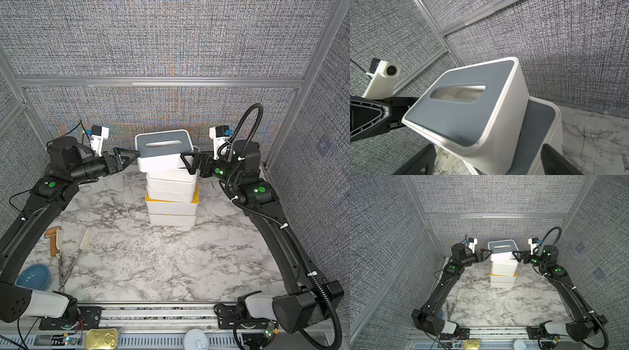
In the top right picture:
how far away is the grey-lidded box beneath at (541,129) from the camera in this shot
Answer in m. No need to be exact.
It's 0.13 m away.
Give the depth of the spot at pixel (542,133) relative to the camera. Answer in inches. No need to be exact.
Roughly 5 in from the viewpoint.
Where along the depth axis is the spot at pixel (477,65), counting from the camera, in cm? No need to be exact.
19 cm from the camera.
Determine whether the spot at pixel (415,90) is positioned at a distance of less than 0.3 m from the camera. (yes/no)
no
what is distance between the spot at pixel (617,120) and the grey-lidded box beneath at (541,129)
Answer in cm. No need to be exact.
Around 50 cm.
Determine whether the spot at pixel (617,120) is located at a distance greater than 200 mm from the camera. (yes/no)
yes
